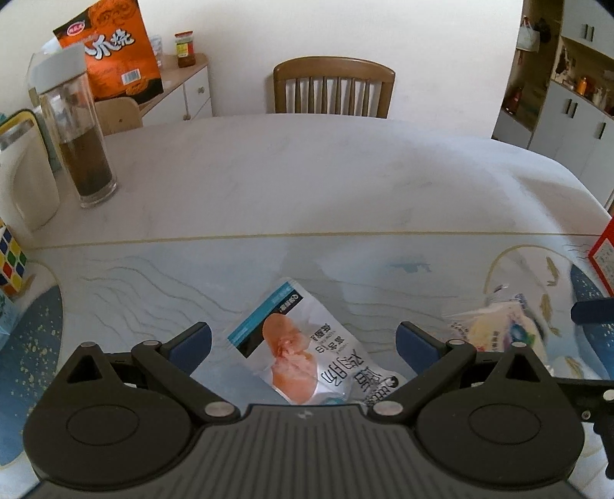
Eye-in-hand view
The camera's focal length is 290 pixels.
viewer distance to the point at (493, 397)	52 mm
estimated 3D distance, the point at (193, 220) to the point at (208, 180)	74 mm
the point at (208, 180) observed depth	320 mm
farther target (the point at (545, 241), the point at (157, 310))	the point at (545, 241)
